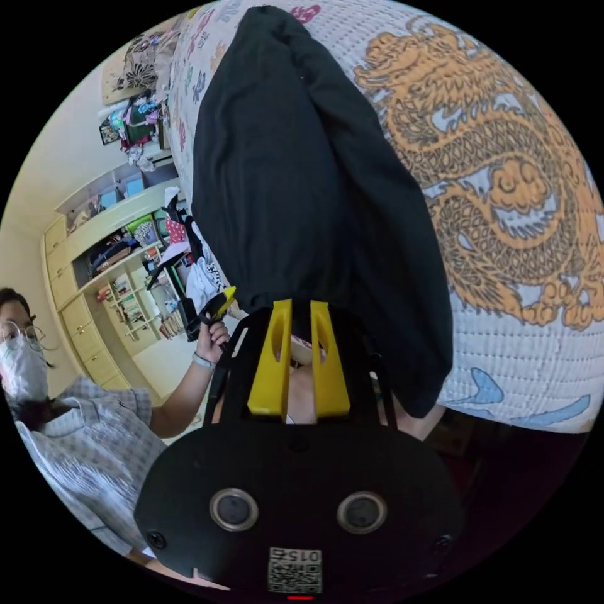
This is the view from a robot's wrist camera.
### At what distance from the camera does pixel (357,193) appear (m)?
0.077m

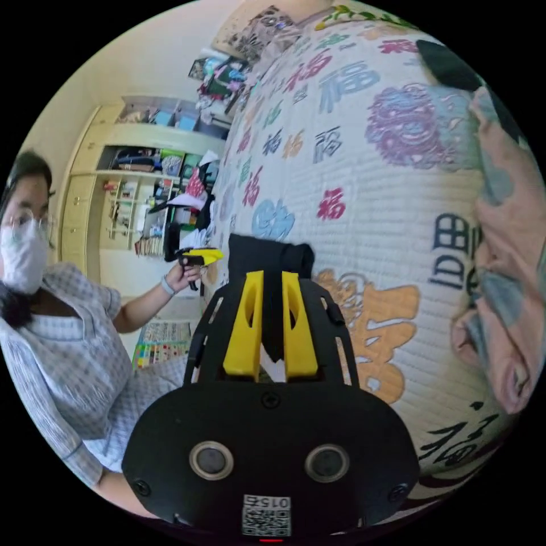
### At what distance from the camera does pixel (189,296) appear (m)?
2.769m

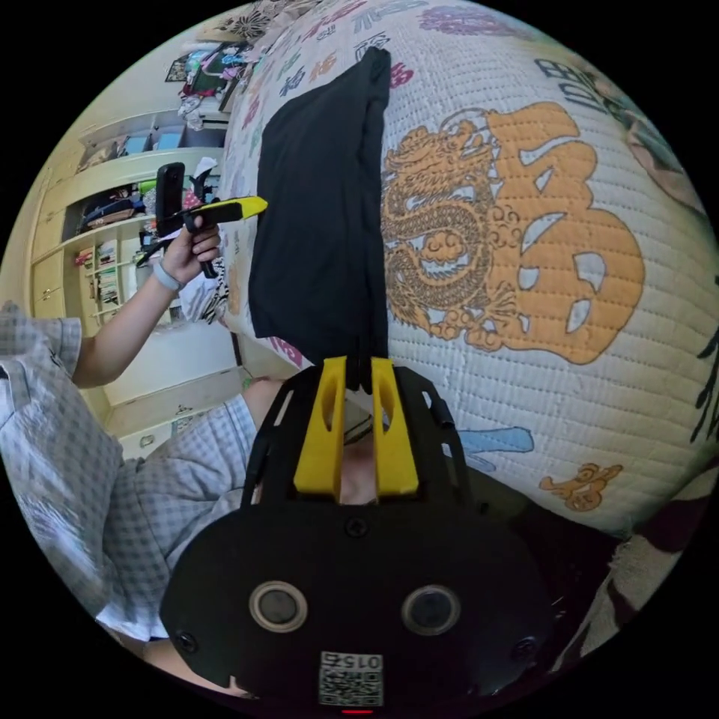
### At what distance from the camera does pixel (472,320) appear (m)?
0.107m

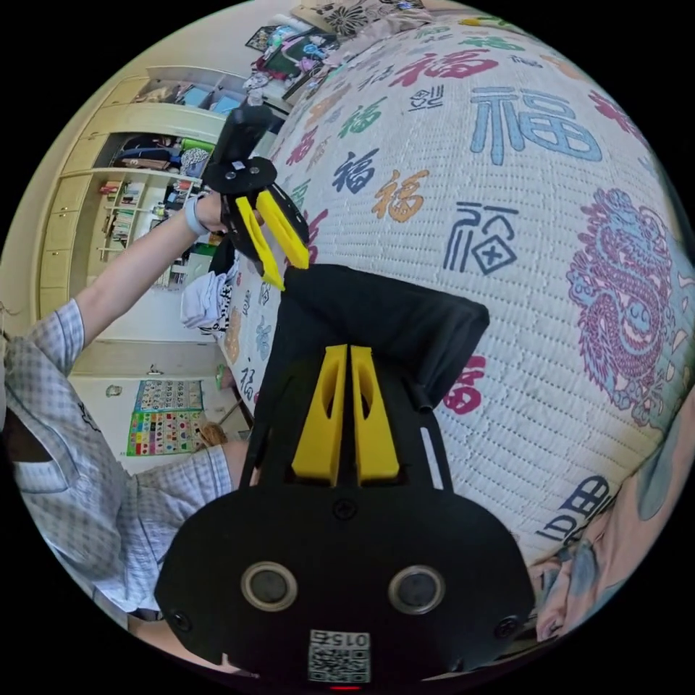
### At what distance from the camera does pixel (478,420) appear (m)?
0.115m

